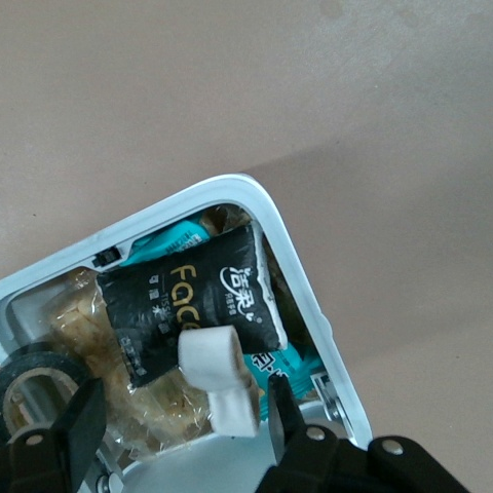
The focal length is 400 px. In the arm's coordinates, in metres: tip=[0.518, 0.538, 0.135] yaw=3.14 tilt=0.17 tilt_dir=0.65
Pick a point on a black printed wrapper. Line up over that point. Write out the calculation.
Black printed wrapper: pixel (211, 285)
Where the gripper would land: (219, 291)
Error right in the picture ≈ 0.010 m (measured in the arm's xy plane; from this camera angle, the point appears left of the landing spot)
Error up in the picture ≈ 0.045 m
Picture right, in the arm's axes = (cos(yaw), sin(yaw)) = (cos(3.14), sin(3.14)) = (-1.000, 0.002)
Picture up, in the arm's axes = (-sin(yaw), cos(yaw)) = (-0.002, -1.000)
Move = error right · picture right + error up · picture up = 0.010 · (-1.000, 0.002) + 0.045 · (-0.002, -1.000) = (-0.010, -0.045) m
Goal = tip + move = (0.518, 0.538) + (-0.010, -0.045) = (0.508, 0.493) m
Length of the move = √((-0.010)² + (-0.045)²) = 0.046 m
Lined up already (within 0.02 m)? 0.046 ≥ 0.02, so no
